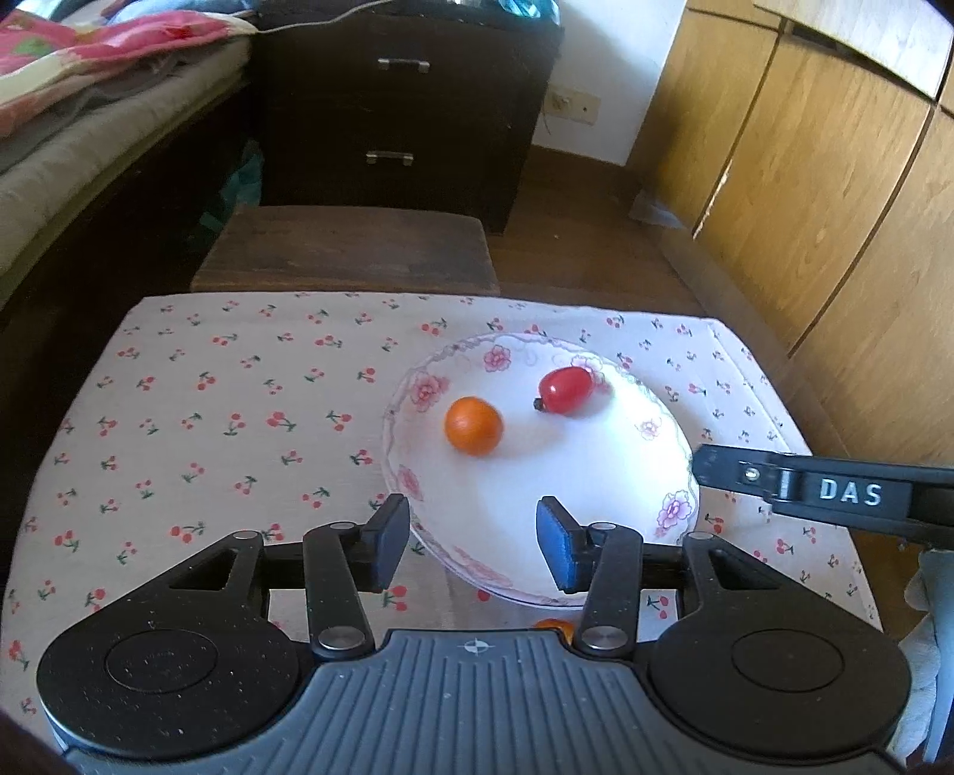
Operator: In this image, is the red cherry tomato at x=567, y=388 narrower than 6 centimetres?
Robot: Yes.
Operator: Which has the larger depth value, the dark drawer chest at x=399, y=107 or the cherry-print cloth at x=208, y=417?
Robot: dark drawer chest
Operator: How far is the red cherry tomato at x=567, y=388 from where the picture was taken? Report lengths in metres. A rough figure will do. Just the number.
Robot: 0.28
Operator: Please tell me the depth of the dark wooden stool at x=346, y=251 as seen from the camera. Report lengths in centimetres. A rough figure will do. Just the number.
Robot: 39
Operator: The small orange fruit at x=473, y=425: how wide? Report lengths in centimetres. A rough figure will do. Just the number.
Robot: 3
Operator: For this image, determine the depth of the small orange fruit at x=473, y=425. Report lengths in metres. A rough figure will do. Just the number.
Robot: 0.24
